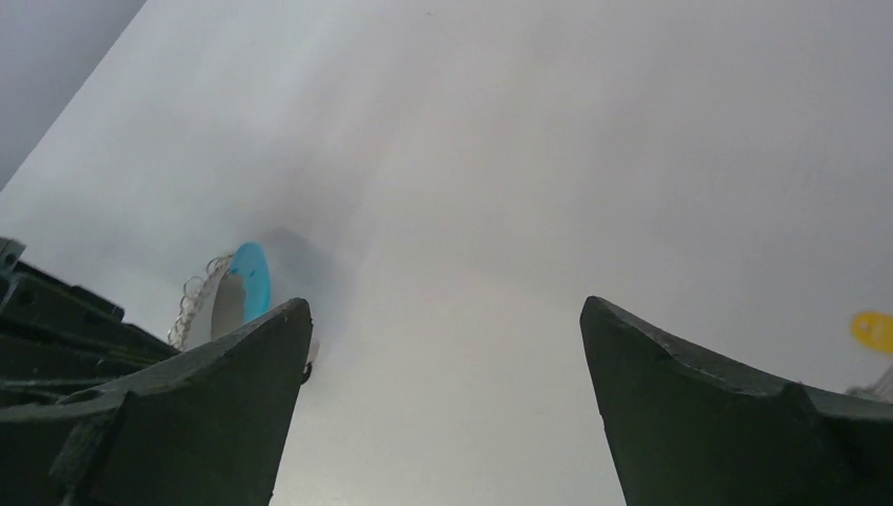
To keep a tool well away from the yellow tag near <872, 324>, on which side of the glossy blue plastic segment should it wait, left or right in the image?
left
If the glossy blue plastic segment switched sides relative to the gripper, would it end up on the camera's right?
yes
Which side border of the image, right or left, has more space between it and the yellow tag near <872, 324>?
left
